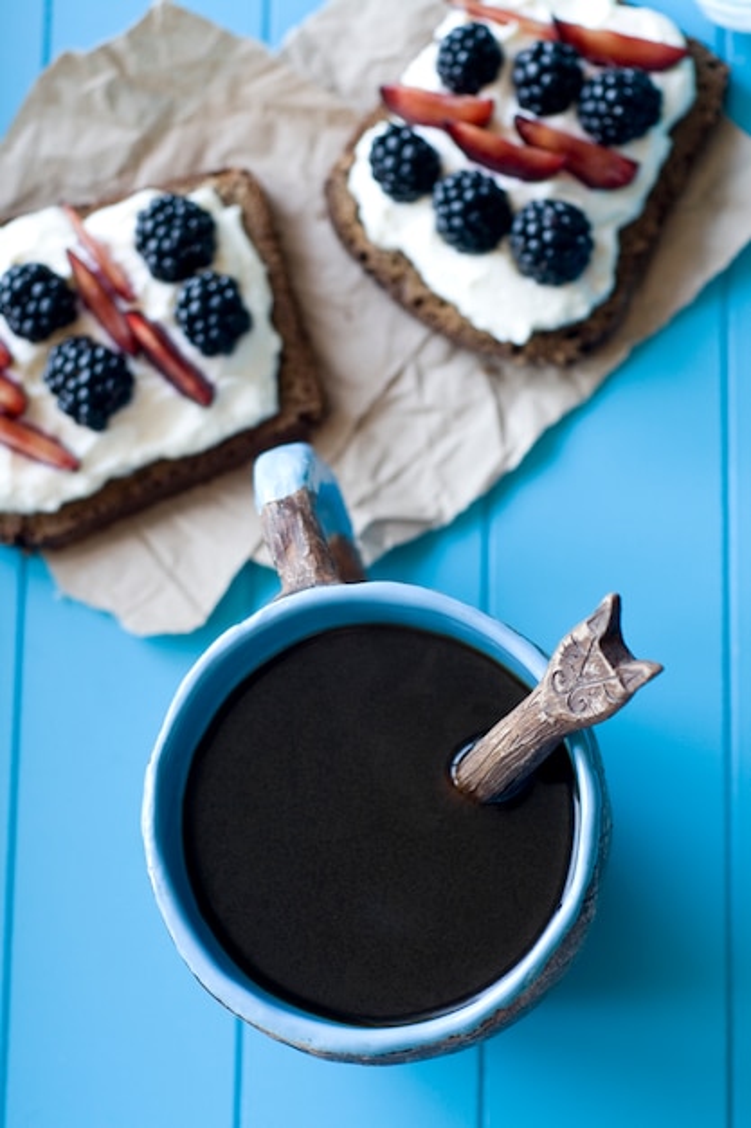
Query: the camera and the dark rye bread slice at pixel x=629, y=242 less than 20 centimeters apart?
Result: no
Query: Quick one: depth of the blue ceramic mug?
Result: 46.3 centimeters
Query: Please report how much more distance separates the camera from the spot at pixel x=714, y=373 than from the spot at pixel x=384, y=909.
Result: 11.1 centimeters
